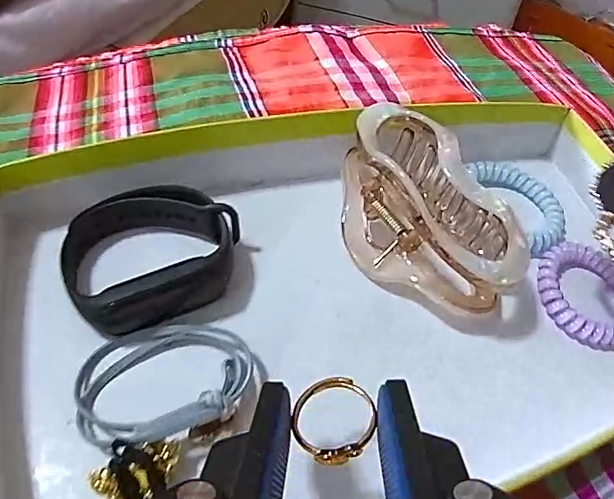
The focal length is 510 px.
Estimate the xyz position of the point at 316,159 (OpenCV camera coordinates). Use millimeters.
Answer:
(4, -38, 213)

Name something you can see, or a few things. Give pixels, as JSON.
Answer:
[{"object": "gold ring", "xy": [333, 429]}]

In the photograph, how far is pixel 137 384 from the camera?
0.15m

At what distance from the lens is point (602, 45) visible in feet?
3.04

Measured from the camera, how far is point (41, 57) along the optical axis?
398 millimetres

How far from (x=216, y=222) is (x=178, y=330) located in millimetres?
42

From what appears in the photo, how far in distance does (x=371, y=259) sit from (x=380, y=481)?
0.260 ft

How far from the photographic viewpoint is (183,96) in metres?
0.24

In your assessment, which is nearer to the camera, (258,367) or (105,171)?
(258,367)

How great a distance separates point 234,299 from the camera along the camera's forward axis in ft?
0.58

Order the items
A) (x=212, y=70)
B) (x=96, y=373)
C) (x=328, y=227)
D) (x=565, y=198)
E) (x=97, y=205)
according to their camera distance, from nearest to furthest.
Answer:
(x=96, y=373) < (x=97, y=205) < (x=328, y=227) < (x=565, y=198) < (x=212, y=70)

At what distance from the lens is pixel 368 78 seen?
0.27m

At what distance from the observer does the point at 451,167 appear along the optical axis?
0.604 feet

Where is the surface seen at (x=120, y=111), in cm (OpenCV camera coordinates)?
(-9.4, -7.0, 23.6)

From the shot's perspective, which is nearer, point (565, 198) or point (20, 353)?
point (20, 353)

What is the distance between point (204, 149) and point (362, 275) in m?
0.08

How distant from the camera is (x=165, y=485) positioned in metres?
0.13

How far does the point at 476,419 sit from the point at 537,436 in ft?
0.08
